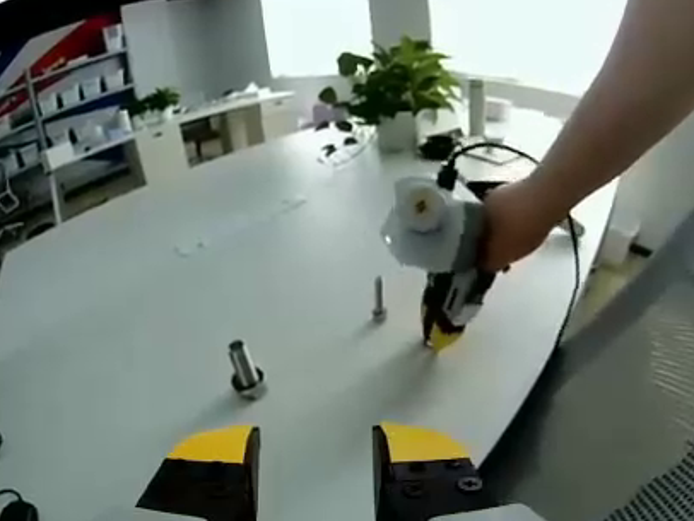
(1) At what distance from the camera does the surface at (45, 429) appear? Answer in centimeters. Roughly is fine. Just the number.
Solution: 29
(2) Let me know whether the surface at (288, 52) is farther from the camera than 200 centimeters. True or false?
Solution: true
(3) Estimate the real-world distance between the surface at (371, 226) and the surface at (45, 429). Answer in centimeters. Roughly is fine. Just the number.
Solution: 61
